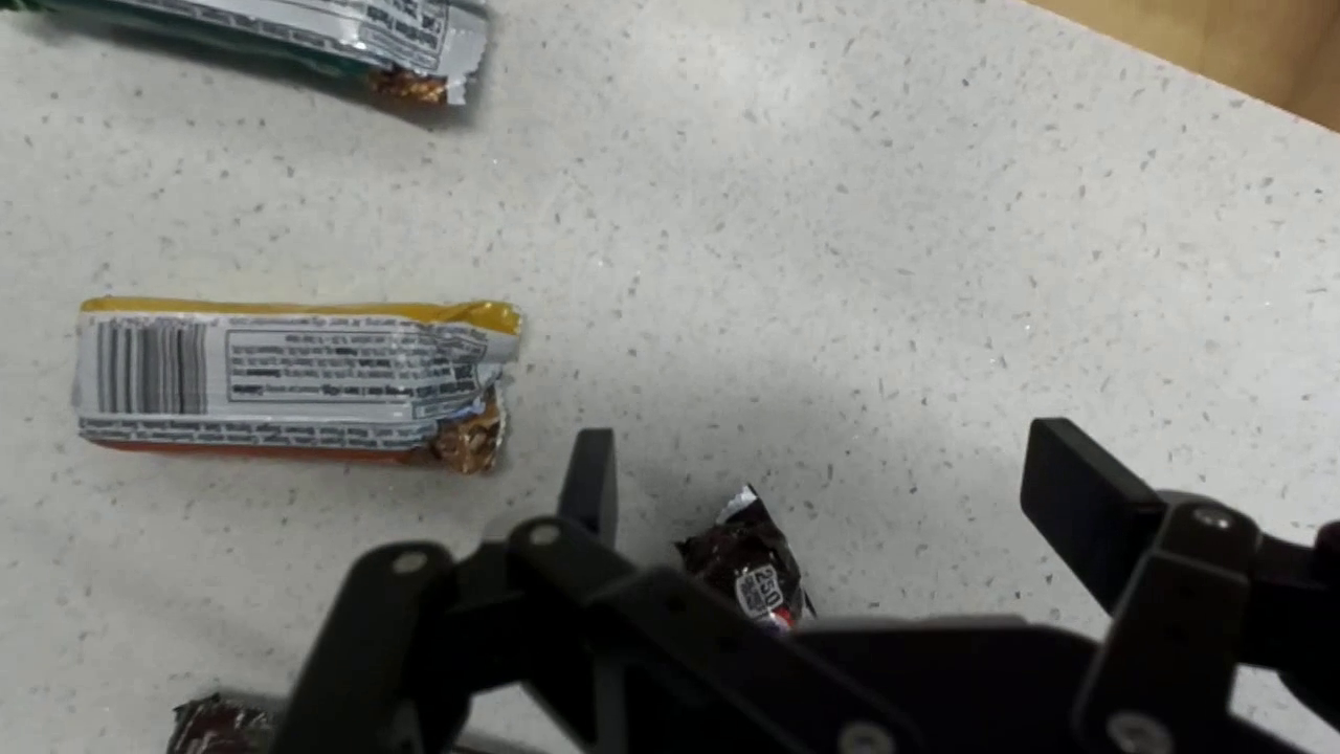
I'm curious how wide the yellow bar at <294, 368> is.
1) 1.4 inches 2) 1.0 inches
1)
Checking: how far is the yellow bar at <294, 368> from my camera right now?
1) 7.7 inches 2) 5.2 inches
1)
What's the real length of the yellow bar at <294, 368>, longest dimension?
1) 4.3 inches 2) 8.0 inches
1)
